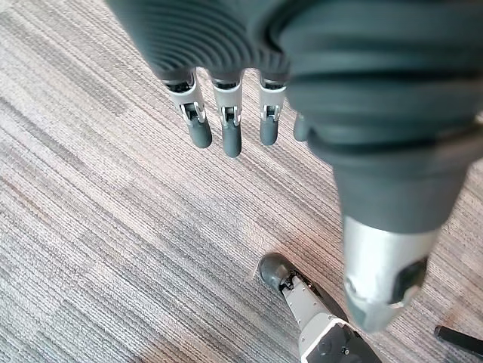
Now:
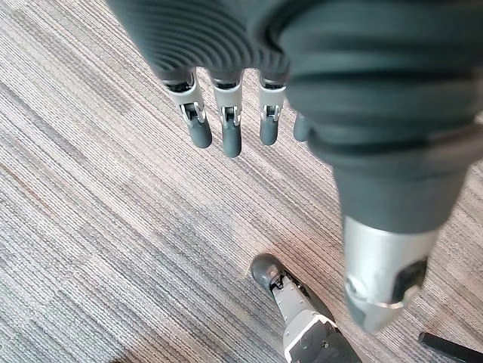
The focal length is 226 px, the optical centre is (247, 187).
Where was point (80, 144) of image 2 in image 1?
[76, 149]
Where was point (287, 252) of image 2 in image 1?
[295, 250]
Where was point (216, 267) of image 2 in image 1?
[223, 269]
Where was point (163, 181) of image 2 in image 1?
[164, 183]
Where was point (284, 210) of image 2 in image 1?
[290, 207]
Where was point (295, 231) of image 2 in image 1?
[303, 228]
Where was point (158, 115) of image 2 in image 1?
[155, 114]
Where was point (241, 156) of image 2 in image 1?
[243, 152]
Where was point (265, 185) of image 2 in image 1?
[269, 182]
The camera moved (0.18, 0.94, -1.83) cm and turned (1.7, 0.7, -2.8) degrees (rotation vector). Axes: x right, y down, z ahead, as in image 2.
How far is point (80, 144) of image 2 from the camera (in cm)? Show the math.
In image 1: (76, 149)
Lens distortion: small
Corrected for the turn = (76, 149) rotated by (-1.7, -0.7, 2.8) degrees = (74, 147)
Parallax in x = 74 - 80 = -6 px, too small to triangulate
Depth by eye ~ 48.0 cm
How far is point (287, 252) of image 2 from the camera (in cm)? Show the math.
In image 1: (295, 250)
Lens distortion: small
Corrected for the turn = (295, 250) rotated by (-1.7, -0.7, 2.8) degrees = (289, 259)
Parallax in y = 259 - 252 = 7 px, too small to triangulate
Depth by eye ~ 47.2 cm
